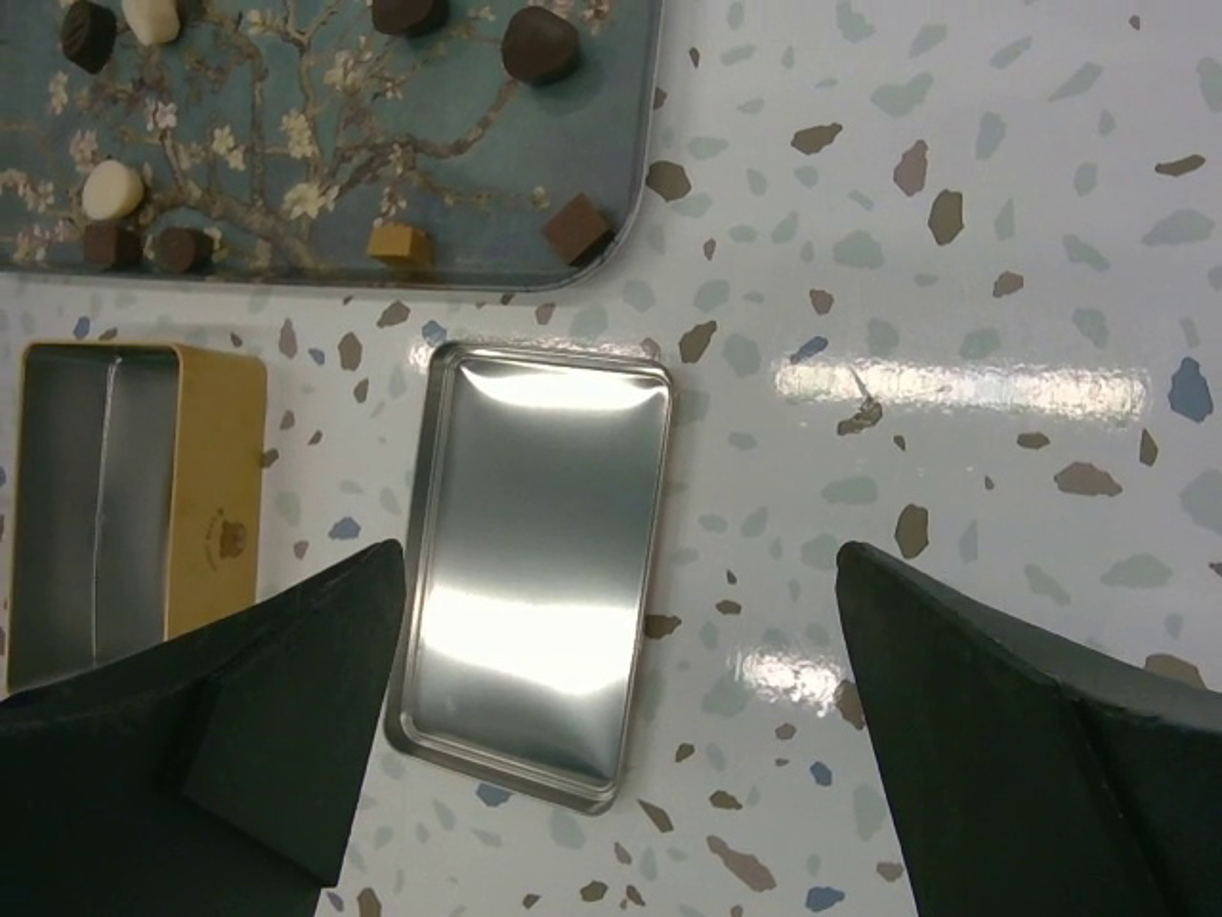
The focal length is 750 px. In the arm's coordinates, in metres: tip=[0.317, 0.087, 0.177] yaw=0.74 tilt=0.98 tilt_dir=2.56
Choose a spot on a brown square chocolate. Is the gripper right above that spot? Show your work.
Brown square chocolate: pixel (579, 234)
Spot straight below the gripper: (766, 538)
Offset right in the picture ≈ -0.070 m
Offset up in the picture ≈ 0.124 m
Picture right, in the arm's axes = (cos(yaw), sin(yaw)) = (cos(0.74), sin(0.74)) = (0.738, 0.674)
Picture up, in the arm's axes = (-sin(yaw), cos(yaw)) = (-0.674, 0.738)
Move = offset right · picture right + offset up · picture up = -0.070 · (0.738, 0.674) + 0.124 · (-0.674, 0.738) = (-0.135, 0.044) m
New position = tip + move = (0.317, 0.087) + (-0.135, 0.044) = (0.182, 0.131) m
Distance to move = √((-0.135)² + 0.044²) = 0.142 m
Lined up (within 0.02 m)? 0.142 ≥ 0.02, so no
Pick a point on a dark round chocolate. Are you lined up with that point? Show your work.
Dark round chocolate: pixel (541, 46)
Spot straight below the gripper: (766, 538)
Offset right in the picture ≈ -0.086 m
Offset up in the picture ≈ 0.204 m
Picture right, in the arm's axes = (cos(yaw), sin(yaw)) = (cos(0.74), sin(0.74)) = (0.738, 0.674)
Picture up, in the arm's axes = (-sin(yaw), cos(yaw)) = (-0.674, 0.738)
Move = offset right · picture right + offset up · picture up = -0.086 · (0.738, 0.674) + 0.204 · (-0.674, 0.738) = (-0.201, 0.093) m
New position = tip + move = (0.317, 0.087) + (-0.201, 0.093) = (0.116, 0.180) m
Distance to move = √((-0.201)² + 0.093²) = 0.221 m
Lined up (within 0.02 m)? 0.221 ≥ 0.02, so no
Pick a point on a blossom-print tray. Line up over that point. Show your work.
Blossom-print tray: pixel (287, 128)
Spot straight below the gripper: (766, 538)
Offset right in the picture ≈ -0.237 m
Offset up in the picture ≈ 0.204 m
Picture right, in the arm's axes = (cos(yaw), sin(yaw)) = (cos(0.74), sin(0.74)) = (0.738, 0.674)
Picture up, in the arm's axes = (-sin(yaw), cos(yaw)) = (-0.674, 0.738)
Move = offset right · picture right + offset up · picture up = -0.237 · (0.738, 0.674) + 0.204 · (-0.674, 0.738) = (-0.312, -0.009) m
New position = tip + move = (0.317, 0.087) + (-0.312, -0.009) = (0.005, 0.078) m
Distance to move = √((-0.312)² + (-0.009)²) = 0.312 m
Lined up to begin with (within 0.02 m)? 0.312 ≥ 0.02, so no
